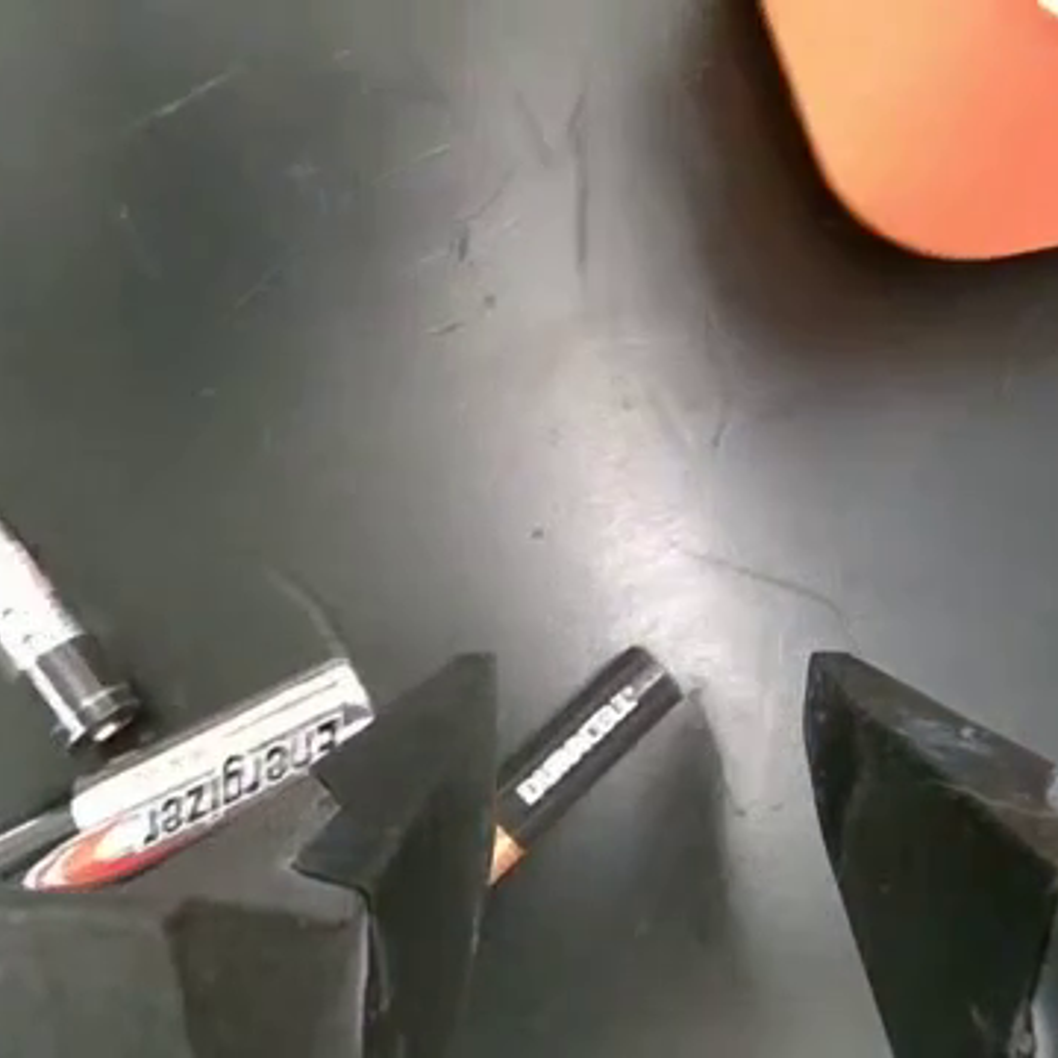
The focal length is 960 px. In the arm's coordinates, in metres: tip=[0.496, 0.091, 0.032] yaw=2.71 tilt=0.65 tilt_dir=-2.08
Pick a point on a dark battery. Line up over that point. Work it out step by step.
Dark battery: at (589, 739)
Going straight down, the gripper lands at: (616, 715)
Offset right in the image ≈ -0.004 m
Offset up in the image ≈ -0.003 m
Image right, in the arm's axes = (cos(yaw), sin(yaw)) = (cos(2.71), sin(2.71)) = (-0.908, 0.418)
Image up, in the arm's axes = (-sin(yaw), cos(yaw)) = (-0.418, -0.908)
Move = offset right * image right + offset up * image up = -0.004 * (-0.908, 0.418) + (-0.003) * (-0.418, -0.908) = (0.005, 0.001) m
Target = tip + move = (0.496, 0.091) + (0.005, 0.001) = (0.501, 0.092) m
Distance to move = sqrt(0.005^2 + 0.001^2) = 0.005 m
Lined up to begin with (within 0.02 m)? 0.005 < 0.02, so yes
